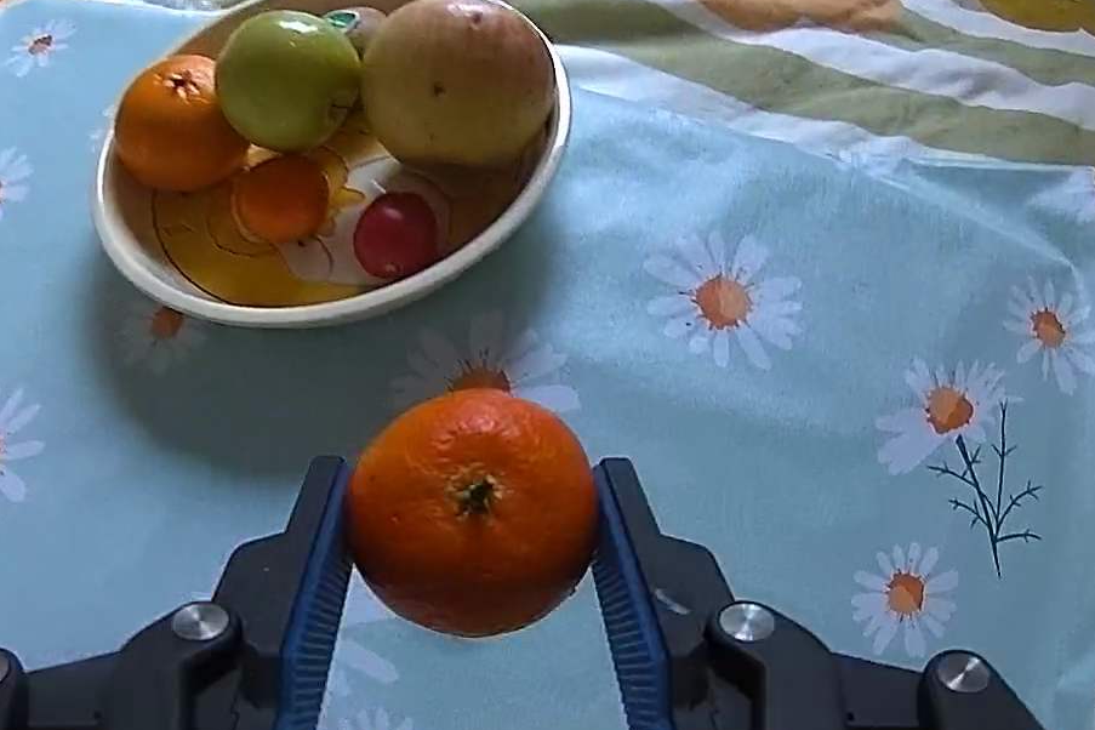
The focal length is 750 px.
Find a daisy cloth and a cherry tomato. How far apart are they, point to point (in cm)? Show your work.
Daisy cloth: at (863, 377), depth ≈ 24.2 cm
Cherry tomato: at (399, 224), depth ≈ 25.6 cm
Difference in the image plane ≈ 17.6 cm
Depth difference = 25.6 − 24.2 = 1.4 cm
Total distance = √(difference in the image plane² + depth difference²) = √(17.6² + 1.4²) = 17.7 cm
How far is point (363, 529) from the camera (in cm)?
10.2
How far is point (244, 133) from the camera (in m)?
0.264
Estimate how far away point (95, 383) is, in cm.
26.6
